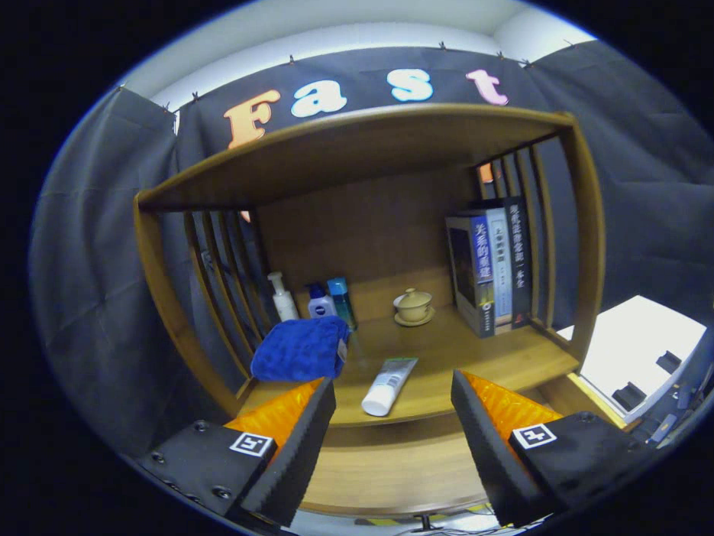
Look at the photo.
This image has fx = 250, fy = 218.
<question>How far is the white pump bottle located at x=283, y=297 beyond pixel x=489, y=141 as seen from the camera?
1) 5.6in
2) 2.6in
3) 12.1in
4) 1.2in</question>
<answer>3)</answer>
<question>Quick one: depth of the wooden cabinet located at x=586, y=224?
1) 14.8in
2) 27.2in
3) 8.1in
4) 49.9in</question>
<answer>3)</answer>
<question>How far off is the saucer located at x=425, y=319 from whoever took this picture?
1) 7.9in
2) 12.9in
3) 21.2in
4) 4.8in</question>
<answer>3)</answer>
<question>Need depth of the white tube located at x=388, y=386 from the camera.
1) 54.5in
2) 5.7in
3) 25.7in
4) 12.1in</question>
<answer>4)</answer>
<question>Length of the straight line joining the wooden cabinet located at x=586, y=224 and the countertop located at x=475, y=362?
1) 56.1in
2) 25.5in
3) 11.6in</question>
<answer>3)</answer>
<question>In terms of depth, which comes first from the camera: the blue-and-white bottle located at x=320, y=301 or pixel x=511, y=251?
1) the blue-and-white bottle located at x=320, y=301
2) pixel x=511, y=251</question>
<answer>2)</answer>
<question>The countertop located at x=475, y=362 and the folded blue cloth located at x=301, y=348: which one is nearer to the camera?
1) the countertop
2) the folded blue cloth</question>
<answer>1)</answer>
<question>What distance is pixel x=395, y=285 from the camera at?
1) 49.8in
2) 24.4in</question>
<answer>2)</answer>
